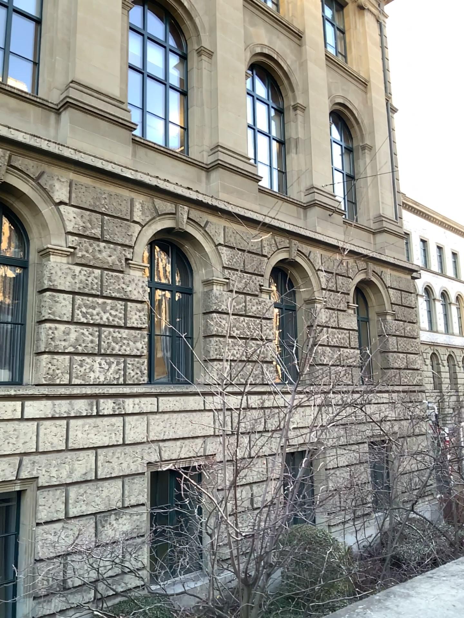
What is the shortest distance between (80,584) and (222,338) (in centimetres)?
129

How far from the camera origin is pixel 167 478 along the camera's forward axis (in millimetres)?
2512

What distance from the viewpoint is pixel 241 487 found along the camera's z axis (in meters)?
2.00

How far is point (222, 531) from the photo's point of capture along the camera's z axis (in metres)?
2.04

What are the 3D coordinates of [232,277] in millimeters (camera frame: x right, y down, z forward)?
(4, -104, 2160)

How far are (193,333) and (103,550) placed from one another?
3.65ft

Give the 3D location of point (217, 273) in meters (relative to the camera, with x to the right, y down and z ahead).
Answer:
(-0.06, -0.12, 2.15)

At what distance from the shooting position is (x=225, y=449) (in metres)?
2.33

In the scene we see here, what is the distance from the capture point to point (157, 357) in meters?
2.52

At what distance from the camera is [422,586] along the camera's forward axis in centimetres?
199

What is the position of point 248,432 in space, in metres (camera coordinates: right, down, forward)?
(0.07, 0.52, 2.06)

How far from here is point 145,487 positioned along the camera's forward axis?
251 cm

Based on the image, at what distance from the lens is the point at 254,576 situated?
6.49ft

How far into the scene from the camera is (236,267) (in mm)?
2168
